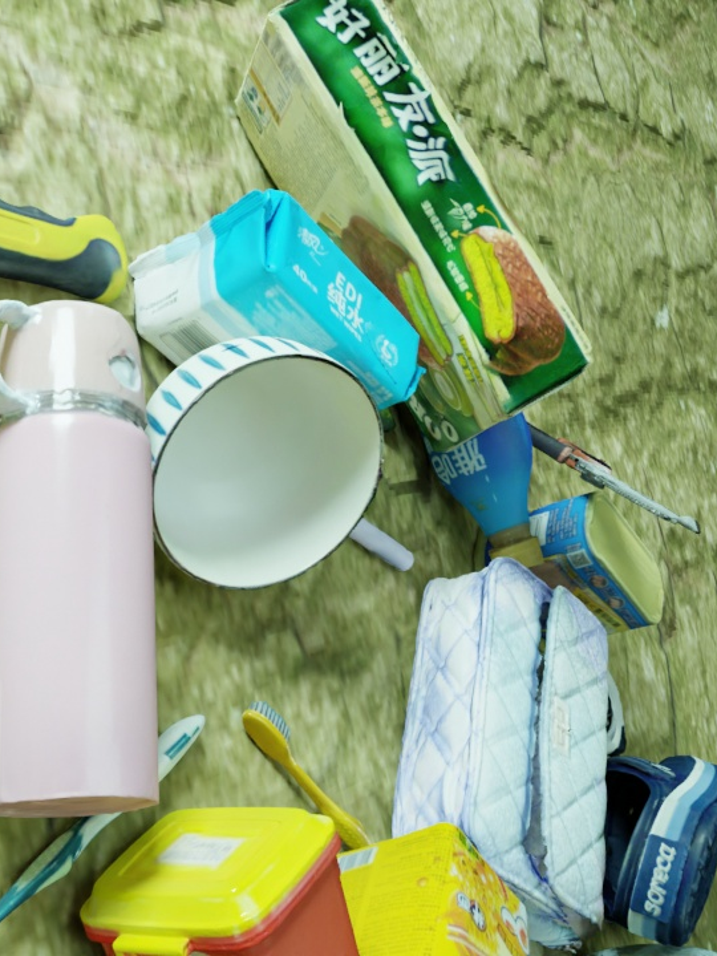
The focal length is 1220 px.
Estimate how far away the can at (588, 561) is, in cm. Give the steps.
Edges: (555, 501), (652, 626)
Physical span ≈ 10.2 cm
Apparent span = √((652 − 555)² + (626 − 501)²) = 158 px
Distance from the camera = focal length × physical span ÷ apparent span = 1220 × 10.2 ÷ 158 = 78.8 cm
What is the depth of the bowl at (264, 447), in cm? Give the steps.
Edges: (259, 335), (259, 587)
Physical span ≈ 11.6 cm
Apparent span = 587 − 335 = 252 px
Distance from the camera = focal length × physical span ÷ apparent span = 1220 × 11.6 ÷ 252 = 56.2 cm
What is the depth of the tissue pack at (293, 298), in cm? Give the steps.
Edges: (128, 268), (417, 332)
Physical span ≈ 14.8 cm
Apparent span = √((417 − 128)² + (332 − 268)²) = 296 px
Distance from the camera = focal length × physical span ÷ apparent span = 1220 × 14.8 ÷ 296 = 61.0 cm
